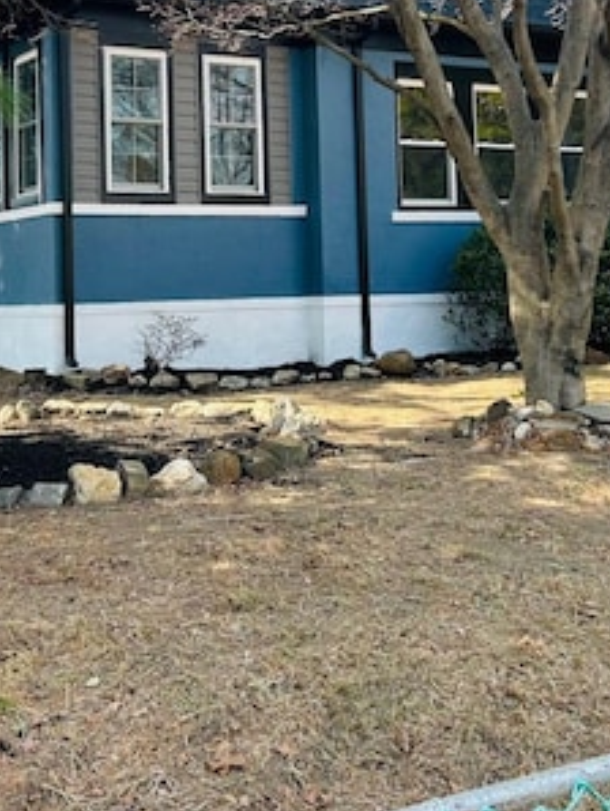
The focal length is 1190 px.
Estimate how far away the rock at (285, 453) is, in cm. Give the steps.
Edges: (255, 453), (315, 453)
Real size ≈ 32.8 cm
Apparent size = 315 - 255 = 60 px
Distance from the camera = focal length * real size / apparent size = 1190 * 32.8 / 60 = 650.5 cm
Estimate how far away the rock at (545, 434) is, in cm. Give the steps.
Edges: (514, 434), (585, 435)
Real size ≈ 39.7 cm
Apparent size = sqrt((585 - 514)^2 + (435 - 434)^2) = 71 px
Distance from the camera = focal length * real size / apparent size = 1190 * 39.7 / 71 = 665.4 cm
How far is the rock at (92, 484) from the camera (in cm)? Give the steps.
Edges: (69, 483), (123, 483)
Real size ≈ 26.0 cm
Apparent size = 123 - 69 = 54 px
Distance from the camera = focal length * real size / apparent size = 1190 * 26.0 / 54 = 573.0 cm
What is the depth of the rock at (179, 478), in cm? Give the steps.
Edges: (150, 482), (205, 475)
Real size ≈ 27.1 cm
Apparent size = sqrt((205 - 150)^2 + (482 - 475)^2) = 55 px
Distance from the camera = focal length * real size / apparent size = 1190 * 27.1 / 55 = 586.3 cm
